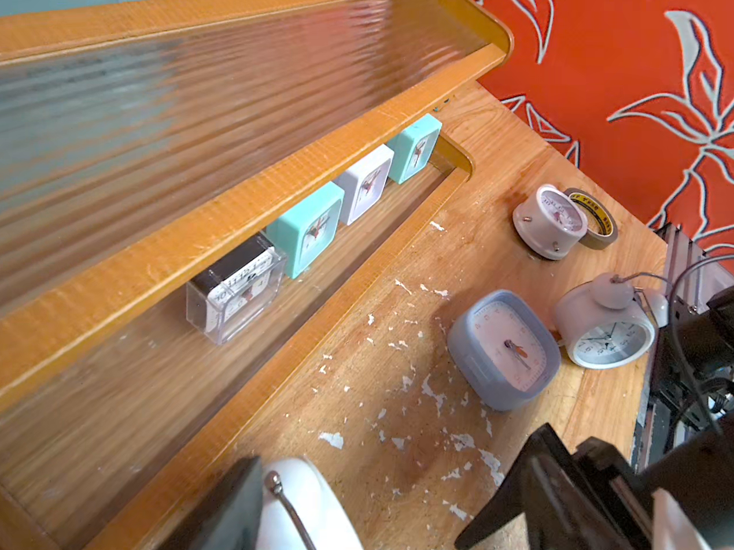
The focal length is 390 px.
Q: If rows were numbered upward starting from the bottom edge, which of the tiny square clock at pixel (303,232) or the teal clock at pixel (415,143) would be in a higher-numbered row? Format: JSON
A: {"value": "the teal clock"}
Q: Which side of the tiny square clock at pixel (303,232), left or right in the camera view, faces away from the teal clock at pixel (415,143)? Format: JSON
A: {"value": "left"}
